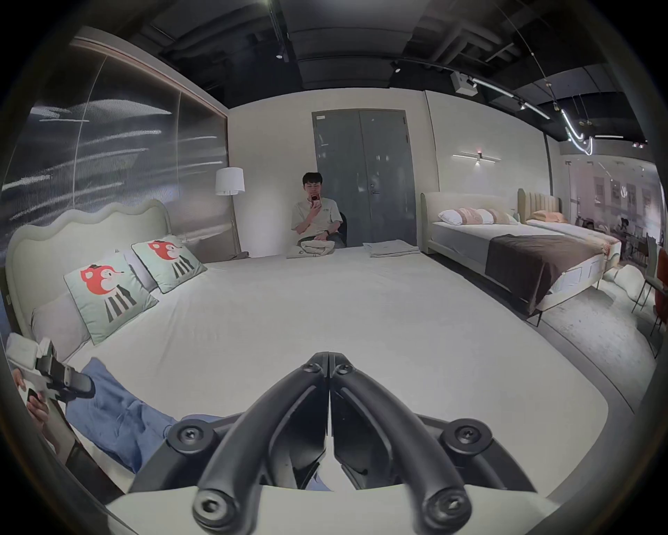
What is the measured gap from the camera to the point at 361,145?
2.545 metres

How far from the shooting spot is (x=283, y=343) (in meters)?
0.450

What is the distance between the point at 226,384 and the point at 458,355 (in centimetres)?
48.1

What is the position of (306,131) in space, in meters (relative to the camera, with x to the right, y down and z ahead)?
(-0.411, -2.028, 2.470)

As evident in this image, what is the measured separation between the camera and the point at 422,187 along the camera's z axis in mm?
2724

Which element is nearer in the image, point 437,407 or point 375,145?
point 437,407

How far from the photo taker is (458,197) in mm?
2555

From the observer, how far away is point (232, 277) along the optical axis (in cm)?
101.2

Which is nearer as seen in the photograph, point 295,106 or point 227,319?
point 227,319

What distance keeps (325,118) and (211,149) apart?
5.626 feet

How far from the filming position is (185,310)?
2.109 ft

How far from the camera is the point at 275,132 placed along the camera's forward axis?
2453 millimetres

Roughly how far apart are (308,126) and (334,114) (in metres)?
0.449

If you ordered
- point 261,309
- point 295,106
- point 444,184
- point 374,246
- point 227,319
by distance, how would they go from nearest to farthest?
point 227,319, point 261,309, point 374,246, point 295,106, point 444,184

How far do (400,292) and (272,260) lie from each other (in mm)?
892

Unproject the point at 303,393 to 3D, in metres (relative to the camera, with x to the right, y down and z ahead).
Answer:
(-0.013, 0.052, 0.072)

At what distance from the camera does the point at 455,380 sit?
28.1cm
